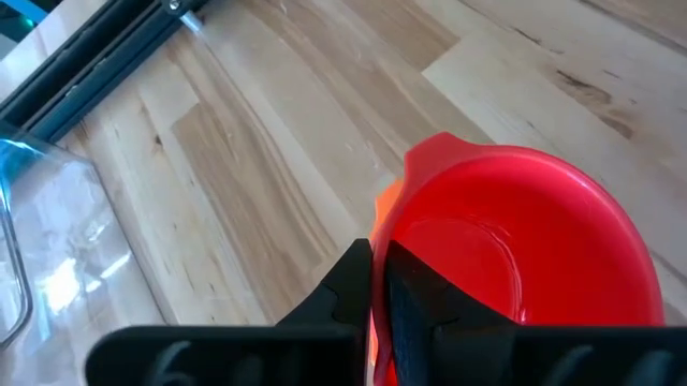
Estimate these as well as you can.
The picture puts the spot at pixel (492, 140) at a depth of 191 mm.
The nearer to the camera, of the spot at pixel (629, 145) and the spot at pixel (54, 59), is the spot at pixel (629, 145).
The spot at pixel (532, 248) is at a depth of 129 mm.
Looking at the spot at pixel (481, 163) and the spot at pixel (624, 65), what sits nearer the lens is the spot at pixel (481, 163).
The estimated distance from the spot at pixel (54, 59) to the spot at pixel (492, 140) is 401 mm.
